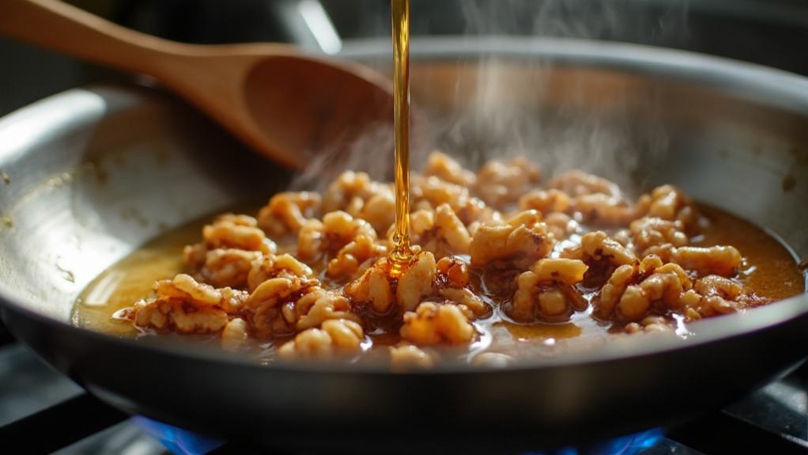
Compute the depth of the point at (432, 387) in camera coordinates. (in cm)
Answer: 26.6 centimetres
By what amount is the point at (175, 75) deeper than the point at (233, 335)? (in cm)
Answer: 10.6 centimetres
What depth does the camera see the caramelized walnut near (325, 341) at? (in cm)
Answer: 31.4 centimetres
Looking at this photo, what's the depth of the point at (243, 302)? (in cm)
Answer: 35.3 centimetres
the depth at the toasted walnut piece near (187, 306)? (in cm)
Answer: 35.0 centimetres
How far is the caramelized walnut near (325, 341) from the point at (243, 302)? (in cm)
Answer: 4.7 centimetres
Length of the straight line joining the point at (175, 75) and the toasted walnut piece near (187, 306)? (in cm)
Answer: 12.1 centimetres
